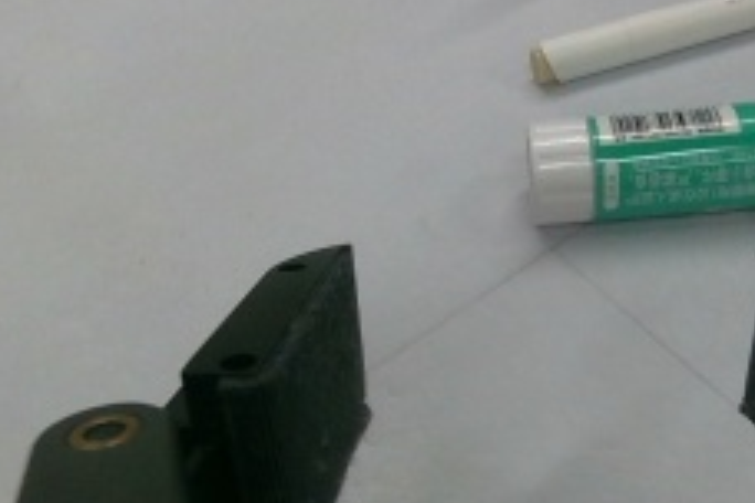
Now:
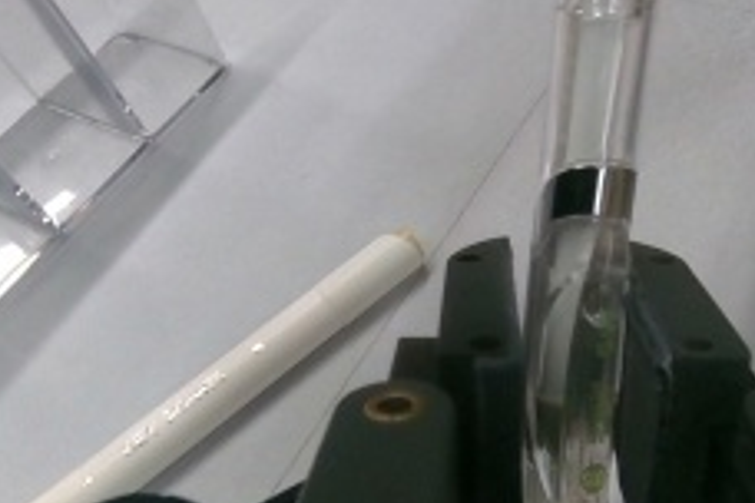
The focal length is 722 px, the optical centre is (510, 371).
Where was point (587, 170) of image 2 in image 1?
out of view
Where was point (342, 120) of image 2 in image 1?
out of view
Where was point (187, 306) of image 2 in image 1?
out of view
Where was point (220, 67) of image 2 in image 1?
out of view
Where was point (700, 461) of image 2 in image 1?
on the gripper
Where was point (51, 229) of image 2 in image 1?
out of view
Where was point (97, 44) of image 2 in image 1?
out of view
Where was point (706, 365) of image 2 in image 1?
on the gripper
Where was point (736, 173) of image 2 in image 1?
out of view
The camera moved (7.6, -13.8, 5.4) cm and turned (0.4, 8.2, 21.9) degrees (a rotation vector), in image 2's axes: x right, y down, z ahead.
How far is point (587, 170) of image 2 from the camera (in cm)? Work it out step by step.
Match in image 1: out of view, so can't triangulate
Depth ≈ 9.8 cm
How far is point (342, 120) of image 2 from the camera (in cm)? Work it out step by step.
Match in image 1: out of view, so can't triangulate
Depth ≈ 22.7 cm
